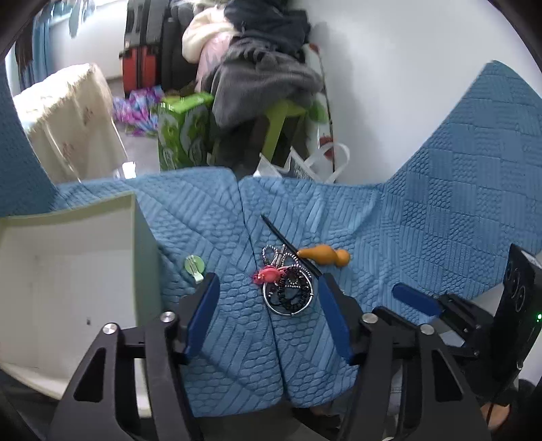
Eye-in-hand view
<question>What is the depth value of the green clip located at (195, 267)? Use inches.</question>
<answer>Approximately 9.2 inches.</answer>
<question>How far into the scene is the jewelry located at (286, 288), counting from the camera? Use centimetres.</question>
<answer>Approximately 26.0 centimetres.</answer>
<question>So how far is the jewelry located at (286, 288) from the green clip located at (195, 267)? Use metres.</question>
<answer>Approximately 0.117 metres.</answer>
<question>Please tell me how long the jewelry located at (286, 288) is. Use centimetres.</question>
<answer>Approximately 10.0 centimetres.</answer>
